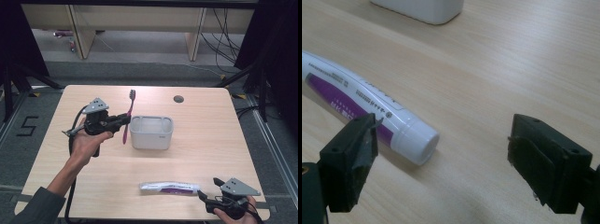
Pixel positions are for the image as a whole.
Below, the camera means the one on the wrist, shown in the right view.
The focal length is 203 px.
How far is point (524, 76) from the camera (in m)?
0.206
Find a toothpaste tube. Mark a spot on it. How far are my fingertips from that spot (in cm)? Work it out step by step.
Where the fingertips would meet: pixel (440, 127), depth ≈ 11.2 cm
Toothpaste tube: pixel (353, 100), depth ≈ 15.7 cm
Ahead = object depth − fingertip depth = 15.7 − 11.2 = 4.5 cm
Right of the fingertips ≈ -6.4 cm
Down from the fingertips ≈ -1.8 cm
Straight-line distance = √(ahead² + right² + down²) = √(4.5² + (-6.4)² + (-1.8)²) = 8.0 cm
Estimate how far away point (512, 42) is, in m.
0.242
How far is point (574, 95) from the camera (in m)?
0.190
